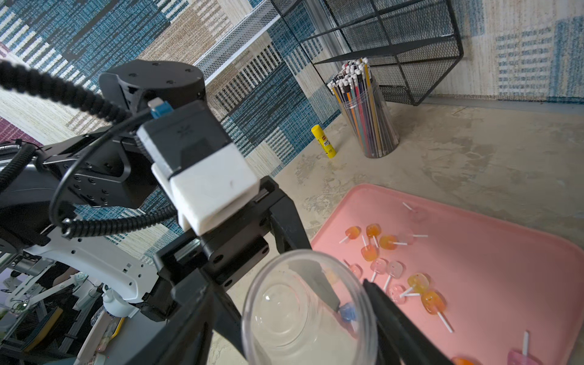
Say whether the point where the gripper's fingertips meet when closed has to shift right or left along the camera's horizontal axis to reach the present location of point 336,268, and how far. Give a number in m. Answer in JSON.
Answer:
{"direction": "right", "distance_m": 0.020}

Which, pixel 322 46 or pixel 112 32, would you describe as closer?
pixel 112 32

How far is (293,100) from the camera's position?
2.410 ft

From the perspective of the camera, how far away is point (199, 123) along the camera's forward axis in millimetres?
92

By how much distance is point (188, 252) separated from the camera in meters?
0.146

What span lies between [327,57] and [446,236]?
64.6cm

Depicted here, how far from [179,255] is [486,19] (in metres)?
0.540

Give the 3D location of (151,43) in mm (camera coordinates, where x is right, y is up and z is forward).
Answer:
(-374, 350, 558)

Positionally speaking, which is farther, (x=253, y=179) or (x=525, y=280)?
(x=525, y=280)

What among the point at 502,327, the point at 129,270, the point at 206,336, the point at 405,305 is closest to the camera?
the point at 206,336

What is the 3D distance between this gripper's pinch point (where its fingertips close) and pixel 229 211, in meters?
0.047

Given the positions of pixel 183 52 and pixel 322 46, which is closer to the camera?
pixel 183 52

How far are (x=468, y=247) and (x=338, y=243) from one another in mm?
187

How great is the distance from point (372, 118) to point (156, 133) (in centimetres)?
41.7

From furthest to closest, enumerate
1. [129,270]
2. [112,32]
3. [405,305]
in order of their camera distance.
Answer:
1. [112,32]
2. [129,270]
3. [405,305]

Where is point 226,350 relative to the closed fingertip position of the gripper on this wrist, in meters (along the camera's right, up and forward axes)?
(-0.121, -0.254, 0.299)

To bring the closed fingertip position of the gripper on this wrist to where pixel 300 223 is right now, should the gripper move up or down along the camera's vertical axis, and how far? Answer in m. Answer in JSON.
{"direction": "up", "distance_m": 0.020}

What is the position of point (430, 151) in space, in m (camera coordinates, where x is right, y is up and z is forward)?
(0.275, 0.053, 0.397)

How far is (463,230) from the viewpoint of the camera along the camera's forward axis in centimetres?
27.9

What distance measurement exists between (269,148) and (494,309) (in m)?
0.667

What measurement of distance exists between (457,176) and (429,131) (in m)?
0.131

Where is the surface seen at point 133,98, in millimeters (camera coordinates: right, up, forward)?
(-105, 52, 138)

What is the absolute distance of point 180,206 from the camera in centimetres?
8.7

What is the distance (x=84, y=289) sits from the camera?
108.7 centimetres

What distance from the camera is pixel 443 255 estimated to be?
0.275 meters

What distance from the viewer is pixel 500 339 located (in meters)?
0.203

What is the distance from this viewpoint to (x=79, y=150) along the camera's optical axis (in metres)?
0.211
